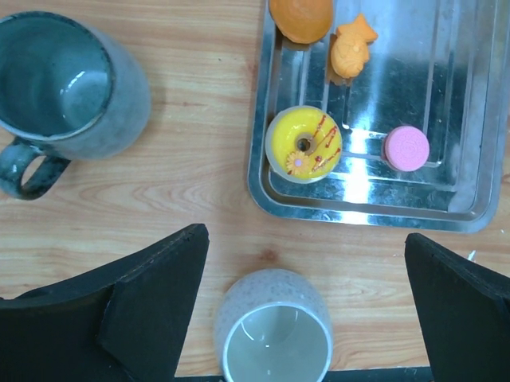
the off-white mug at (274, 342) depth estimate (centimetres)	32
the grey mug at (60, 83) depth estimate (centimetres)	28
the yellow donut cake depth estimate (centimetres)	30
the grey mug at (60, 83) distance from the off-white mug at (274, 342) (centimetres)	29
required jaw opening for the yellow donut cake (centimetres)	7
